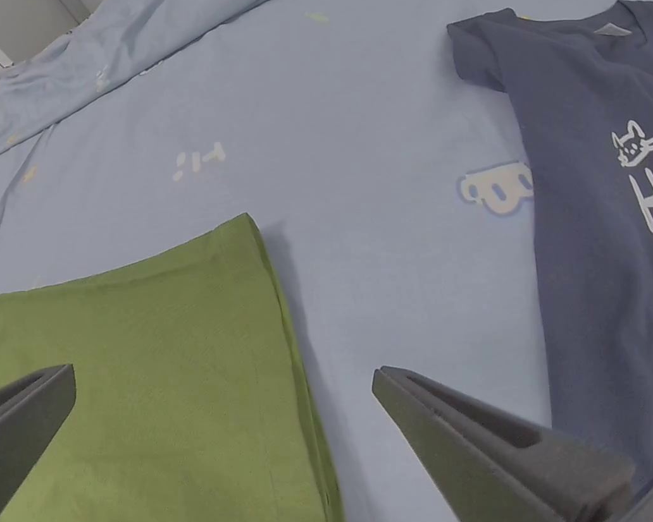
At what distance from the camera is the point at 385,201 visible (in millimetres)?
208

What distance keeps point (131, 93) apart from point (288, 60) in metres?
0.223

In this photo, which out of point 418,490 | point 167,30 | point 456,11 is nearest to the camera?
point 418,490

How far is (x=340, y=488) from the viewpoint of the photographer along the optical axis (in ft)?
0.487

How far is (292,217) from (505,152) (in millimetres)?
148

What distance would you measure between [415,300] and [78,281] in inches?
9.36

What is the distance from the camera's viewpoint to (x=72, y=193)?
0.907ft

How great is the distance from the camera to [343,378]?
0.561 feet

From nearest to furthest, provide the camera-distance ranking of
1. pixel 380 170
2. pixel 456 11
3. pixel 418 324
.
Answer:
pixel 418 324, pixel 380 170, pixel 456 11

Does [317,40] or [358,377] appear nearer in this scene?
[358,377]

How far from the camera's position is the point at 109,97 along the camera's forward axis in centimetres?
35.5

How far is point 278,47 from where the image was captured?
0.308 meters

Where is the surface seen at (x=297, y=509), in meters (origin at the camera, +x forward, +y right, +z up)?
(0.132, -0.006, -0.112)

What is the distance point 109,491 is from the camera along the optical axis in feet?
0.452

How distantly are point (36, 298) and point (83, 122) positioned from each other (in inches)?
11.24

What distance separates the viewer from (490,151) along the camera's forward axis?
0.209m

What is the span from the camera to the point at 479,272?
0.182m

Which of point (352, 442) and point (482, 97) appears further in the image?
point (482, 97)

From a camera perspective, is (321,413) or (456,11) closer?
(321,413)

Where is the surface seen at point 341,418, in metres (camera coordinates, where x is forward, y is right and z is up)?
(0.163, 0.011, -0.078)

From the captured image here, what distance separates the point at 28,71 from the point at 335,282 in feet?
2.174

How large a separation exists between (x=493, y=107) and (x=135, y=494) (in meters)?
0.331

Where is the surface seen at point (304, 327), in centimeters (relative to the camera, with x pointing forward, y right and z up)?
(18.5, -1.1, -3.7)
